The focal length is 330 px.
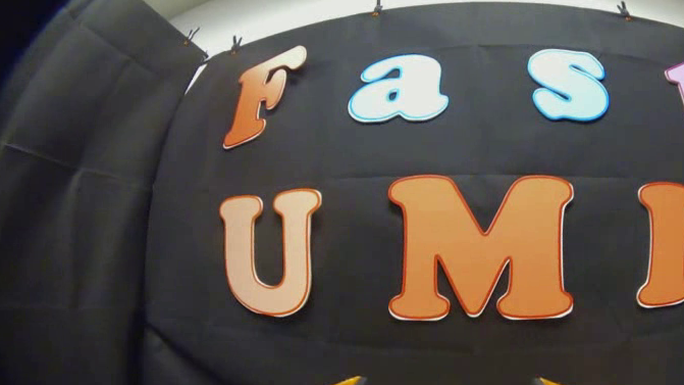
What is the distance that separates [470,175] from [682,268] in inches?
22.50

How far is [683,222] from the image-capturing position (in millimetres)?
422

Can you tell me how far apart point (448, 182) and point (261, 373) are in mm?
770

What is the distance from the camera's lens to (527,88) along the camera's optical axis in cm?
68.3

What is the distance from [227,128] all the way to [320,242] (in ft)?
1.934

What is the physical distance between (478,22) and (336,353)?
1.107 metres

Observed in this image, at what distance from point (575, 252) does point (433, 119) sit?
0.488 meters

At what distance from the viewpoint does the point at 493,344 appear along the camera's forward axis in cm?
58.1

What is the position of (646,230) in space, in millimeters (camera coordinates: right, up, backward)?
(642, -68, -470)

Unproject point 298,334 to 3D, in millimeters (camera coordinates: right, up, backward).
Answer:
(-137, -401, -775)

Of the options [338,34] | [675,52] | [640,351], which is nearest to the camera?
[640,351]

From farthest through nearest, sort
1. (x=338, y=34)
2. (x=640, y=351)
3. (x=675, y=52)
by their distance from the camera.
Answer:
(x=338, y=34)
(x=675, y=52)
(x=640, y=351)

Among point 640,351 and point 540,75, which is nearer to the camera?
point 640,351

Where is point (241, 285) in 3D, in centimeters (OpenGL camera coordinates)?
(-29.4, -26.9, -84.7)

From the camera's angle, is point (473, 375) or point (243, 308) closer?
point (473, 375)

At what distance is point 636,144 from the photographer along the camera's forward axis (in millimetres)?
523

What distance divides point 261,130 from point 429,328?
0.788 m

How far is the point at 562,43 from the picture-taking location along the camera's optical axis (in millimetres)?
668

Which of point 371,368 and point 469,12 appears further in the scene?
point 469,12

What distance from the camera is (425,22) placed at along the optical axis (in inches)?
34.28

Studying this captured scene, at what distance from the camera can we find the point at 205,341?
2.823 feet

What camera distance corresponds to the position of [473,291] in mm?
624

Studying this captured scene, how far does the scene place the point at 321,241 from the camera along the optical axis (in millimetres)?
801
